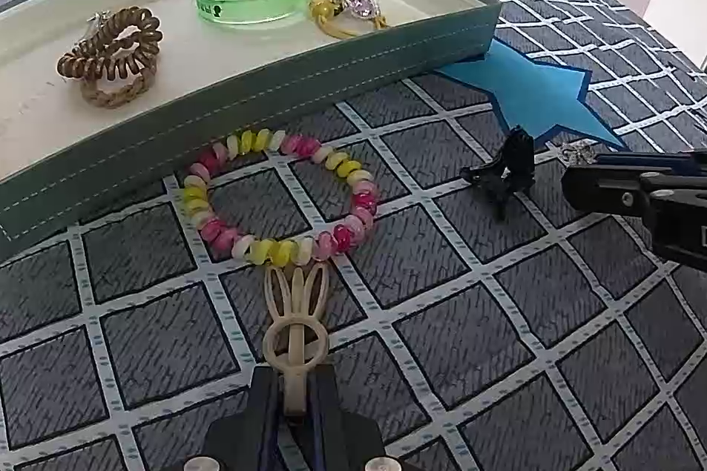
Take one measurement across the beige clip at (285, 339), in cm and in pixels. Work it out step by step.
Physical size ≈ 1.9 cm
Opposite edges: (262, 339), (327, 339)
Apparent size = 327 − 262 = 65 px
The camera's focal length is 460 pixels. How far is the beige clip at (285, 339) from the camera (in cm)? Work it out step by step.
Depth = focal length × physical size ÷ apparent size = 460 × 1.9 ÷ 65 = 13.4 cm
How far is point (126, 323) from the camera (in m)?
0.14
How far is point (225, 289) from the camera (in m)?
0.15
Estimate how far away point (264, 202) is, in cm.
17.0
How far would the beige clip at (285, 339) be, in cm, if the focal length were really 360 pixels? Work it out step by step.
Depth = focal length × physical size ÷ apparent size = 360 × 1.9 ÷ 65 = 10.5 cm
